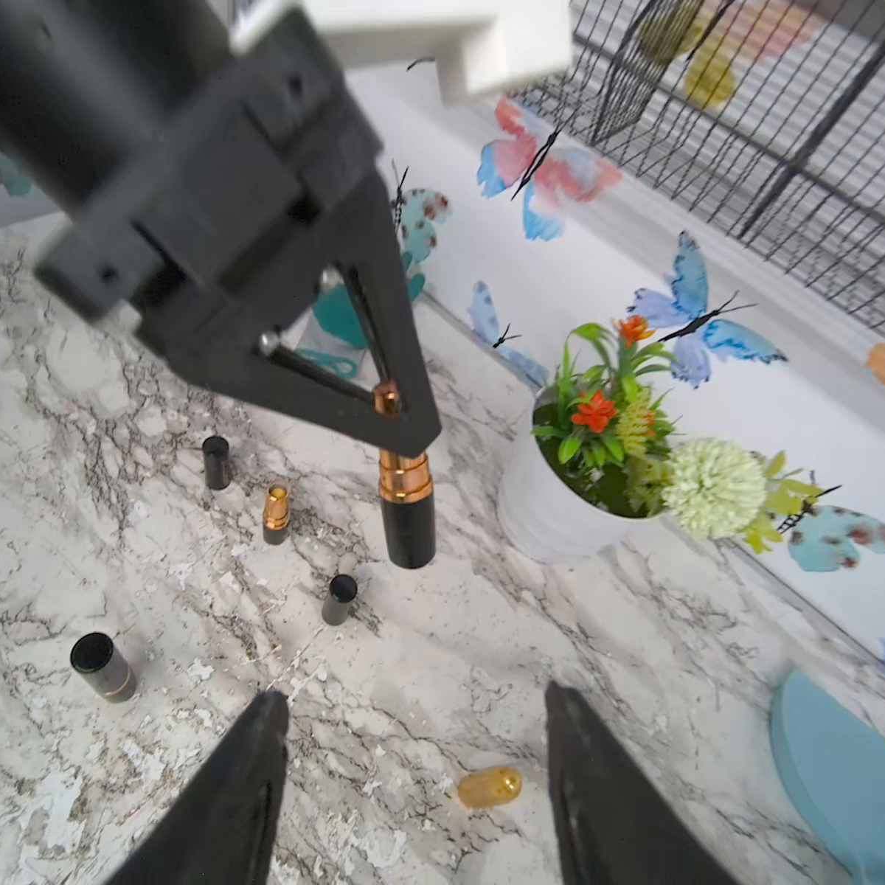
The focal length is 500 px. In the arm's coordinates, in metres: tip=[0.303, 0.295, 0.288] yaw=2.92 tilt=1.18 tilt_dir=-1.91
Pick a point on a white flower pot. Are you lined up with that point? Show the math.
White flower pot: pixel (554, 526)
Where the gripper would land if lowered vertically: (287, 832)
Error right in the image ≈ 0.169 m
Error up in the image ≈ 0.177 m
Image right, in the arm's axes = (cos(yaw), sin(yaw)) = (cos(2.92), sin(2.92)) = (-0.976, 0.220)
Image up, in the arm's axes = (-sin(yaw), cos(yaw)) = (-0.220, -0.976)
Move = error right * image right + error up * image up = 0.169 * (-0.976, 0.220) + 0.177 * (-0.220, -0.976) = (-0.204, -0.136) m
New position = tip + move = (0.303, 0.295) + (-0.204, -0.136) = (0.099, 0.159) m
Length of the move = sqrt((-0.204)^2 + (-0.136)^2) = 0.245 m
Lined up (within 0.02 m)? 0.245 >= 0.02, so no
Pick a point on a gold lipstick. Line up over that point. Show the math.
Gold lipstick: pixel (407, 484)
Where the gripper would land if lowered vertically: (287, 832)
Error right in the image ≈ 0.008 m
Error up in the image ≈ 0.074 m
Image right, in the arm's axes = (cos(yaw), sin(yaw)) = (cos(2.92), sin(2.92)) = (-0.976, 0.220)
Image up, in the arm's axes = (-sin(yaw), cos(yaw)) = (-0.220, -0.976)
Move = error right * image right + error up * image up = 0.008 * (-0.976, 0.220) + 0.074 * (-0.220, -0.976) = (-0.024, -0.070) m
New position = tip + move = (0.303, 0.295) + (-0.024, -0.070) = (0.279, 0.225) m
Length of the move = sqrt((-0.024)^2 + (-0.070)^2) = 0.074 m
Already lined up (within 0.02 m)? 0.074 >= 0.02, so no
